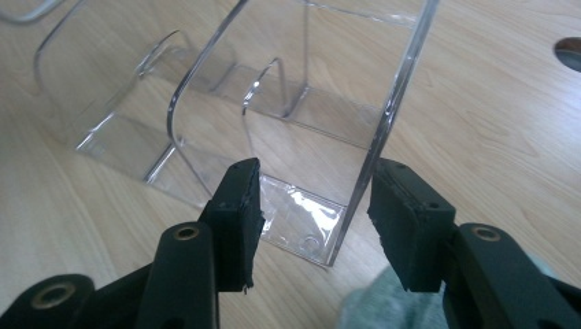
[request] If I'm looking through this camera, how far away is point <96, 91>, in centimetres? Just the number.
[reply] 29.4
[request] Tell me the distance from the camera to point <452, 91>. Give it in centimetres. Just the number.
[reply] 26.8
[request] What's the distance from my viewpoint to point <141, 236>, in centimetres? Just the number.
[reply] 22.0
